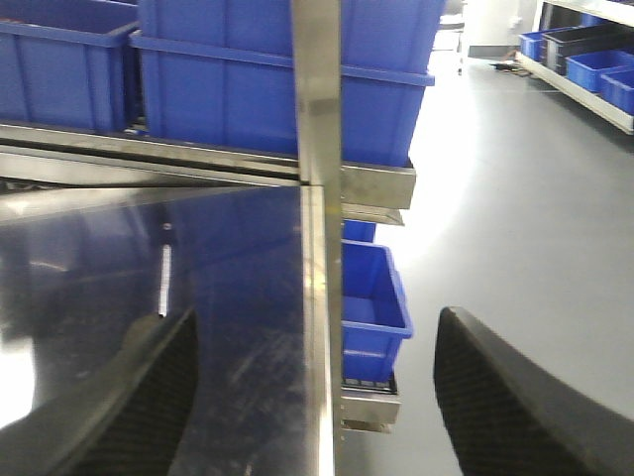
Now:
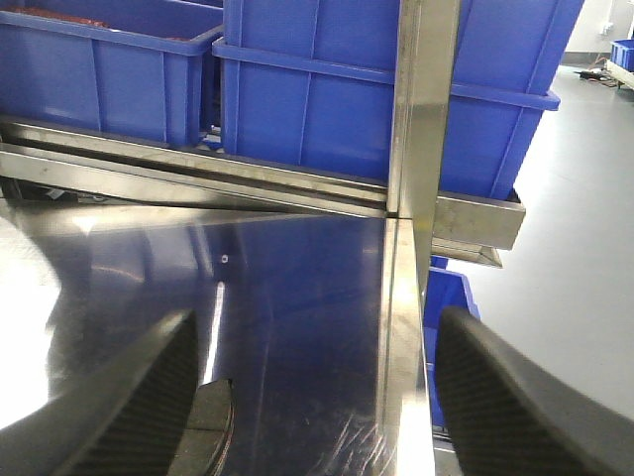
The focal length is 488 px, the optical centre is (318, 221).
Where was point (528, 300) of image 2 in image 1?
[451, 271]
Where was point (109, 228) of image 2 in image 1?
[42, 208]
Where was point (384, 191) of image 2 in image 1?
[297, 164]
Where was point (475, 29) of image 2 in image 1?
[362, 18]
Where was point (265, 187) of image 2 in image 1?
[190, 166]
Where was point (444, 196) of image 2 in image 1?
[349, 166]
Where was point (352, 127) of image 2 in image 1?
[265, 108]
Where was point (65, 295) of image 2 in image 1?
[6, 263]
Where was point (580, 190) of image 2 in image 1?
[495, 171]
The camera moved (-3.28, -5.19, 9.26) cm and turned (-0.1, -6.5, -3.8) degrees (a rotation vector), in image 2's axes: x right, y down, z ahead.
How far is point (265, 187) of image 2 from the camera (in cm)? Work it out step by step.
In image 1: (190, 166)
Lens distortion: small
With the camera's turn undone = (190, 166) rotated by (0.1, 6.5, 3.8) degrees = (251, 160)
Disparity in y = 160 - 187 = -27 px
Pixels from centre = 160 - 221 = -61 px
Depth = (focal length * move down - pixels from centre * move ahead) / disparity = (488 * (-5.19) - (-61) * 9.26) / (-27) = (-2532.72 - (-564.86)) / (-27) = -1967.86 / (-27) = 72.9 cm
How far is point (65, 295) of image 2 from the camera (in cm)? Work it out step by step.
In image 1: (6, 263)
Lens distortion: small
With the camera's turn undone = (6, 263) rotated by (0.1, 6.5, 3.8) degrees = (77, 242)
Disparity in y = 242 - 295 = -53 px
Pixels from centre = 242 - 221 = 21 px
Depth = (focal length * move down - pixels from centre * move ahead) / disparity = (488 * (-5.19) - 21 * 9.26) / (-53) = (-2532.72 - 194.46) / (-53) = -2727.18 / (-53) = 51.5 cm
